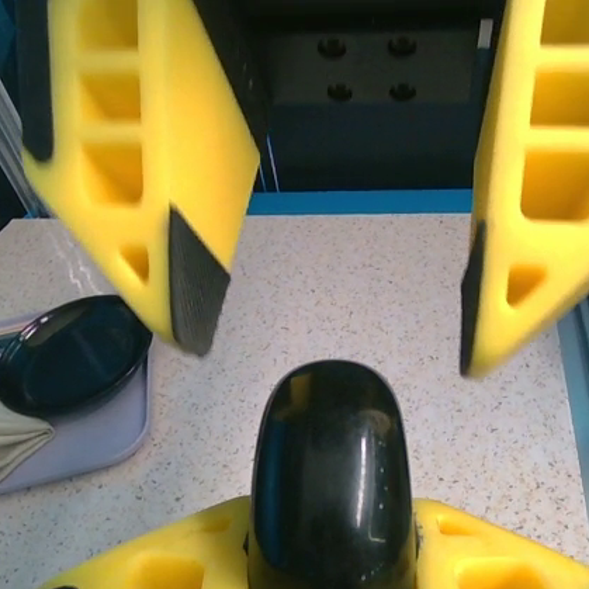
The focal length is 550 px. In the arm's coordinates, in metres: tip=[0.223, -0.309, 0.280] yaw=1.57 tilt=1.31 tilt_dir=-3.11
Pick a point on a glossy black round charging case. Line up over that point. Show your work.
Glossy black round charging case: at (328, 480)
Where the gripper would land: (334, 532)
Gap right in the image ≈ 0.003 m
Gap up in the image ≈ -0.011 m (as if seen from straight overhead; perspective puts the point's pixel above the landing spot)
Image right, in the arm's axes = (cos(yaw), sin(yaw)) = (cos(1.57), sin(1.57)) = (0.001, 1.000)
Image up, in the arm's axes = (-sin(yaw), cos(yaw)) = (-1.000, 0.001)
Move = gap right × image right + gap up × image up = 0.003 × (0.001, 1.000) + (-0.011) × (-1.000, 0.001) = (0.011, 0.003) m
Target = tip + move = (0.223, -0.309) + (0.011, 0.003) = (0.234, -0.306) m
Length of the move = √(0.011² + 0.003²) = 0.011 m
Lined up before moving (within 0.02 m)? 0.011 < 0.02, so yes
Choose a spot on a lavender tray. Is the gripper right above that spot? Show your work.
Lavender tray: at (89, 451)
Where the gripper would land: (334, 532)
Gap right in the image ≈ -0.237 m
Gap up in the image ≈ 0.218 m
Image right, in the arm's axes = (cos(yaw), sin(yaw)) = (cos(1.57), sin(1.57)) = (0.001, 1.000)
Image up, in the arm's axes = (-sin(yaw), cos(yaw)) = (-1.000, 0.001)
Move = gap right × image right + gap up × image up = -0.237 × (0.001, 1.000) + 0.218 × (-1.000, 0.001) = (-0.218, -0.237) m
Target = tip + move = (0.223, -0.309) + (-0.218, -0.237) = (0.005, -0.546) m
Length of the move = √((-0.218)² + (-0.237)²) = 0.322 m
Lined up (within 0.02 m)? 0.322 ≥ 0.02, so no
